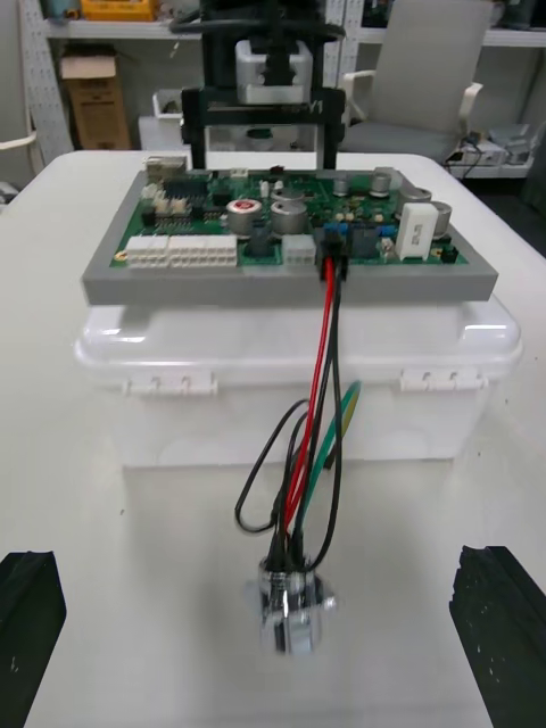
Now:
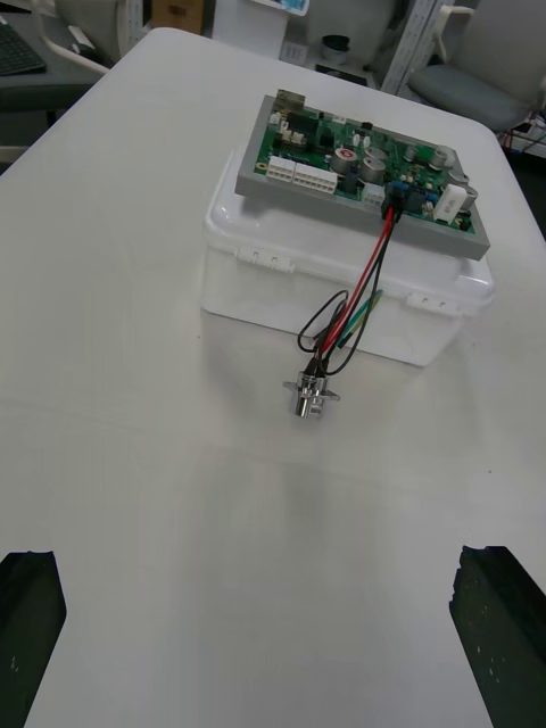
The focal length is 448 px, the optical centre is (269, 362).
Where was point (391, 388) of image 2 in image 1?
[419, 509]
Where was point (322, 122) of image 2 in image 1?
[217, 181]
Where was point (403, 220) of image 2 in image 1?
[354, 273]
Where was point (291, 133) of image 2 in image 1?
[168, 202]
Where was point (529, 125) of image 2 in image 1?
[461, 153]
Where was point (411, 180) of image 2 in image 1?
[351, 217]
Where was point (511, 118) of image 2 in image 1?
[442, 151]
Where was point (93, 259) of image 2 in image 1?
out of view
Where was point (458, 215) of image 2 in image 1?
[434, 244]
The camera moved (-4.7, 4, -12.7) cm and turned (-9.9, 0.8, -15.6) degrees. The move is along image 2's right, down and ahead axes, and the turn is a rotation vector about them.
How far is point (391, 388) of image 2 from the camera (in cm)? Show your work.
Match in image 1: (419, 509)
Lens distortion: small
With the camera's turn undone = (419, 509) rotated by (9.9, -0.8, 15.6) degrees = (373, 459)
Parallax in y = 459 − 388 = 71 px
Pixels from centre = 459 − 362 = 97 px
Depth = (focal length × move down − pixels from centre × move ahead) ÷ parallax = (448 × 4 − 97 × (-12.7)) ÷ 71 = (1792 − (-1231.9)) ÷ 71 = 3023.9 ÷ 71 = 42.6 cm
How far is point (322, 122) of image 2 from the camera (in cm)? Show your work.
Match in image 1: (217, 181)
Lens distortion: small
With the camera's turn undone = (217, 181) rotated by (9.9, -0.8, 15.6) degrees = (272, 75)
Parallax in x = 272 − 322 = -50 px
Pixels from centre = 272 − 269 = 3 px
Depth = (focal length × move right − pixels from centre × move ahead) ÷ parallax = (448 × (-4.7) − 3 × (-12.7)) ÷ (-50) = (-2105.6 − (-38.1)) ÷ (-50) = -2067.5 ÷ (-50) = 41.4 cm
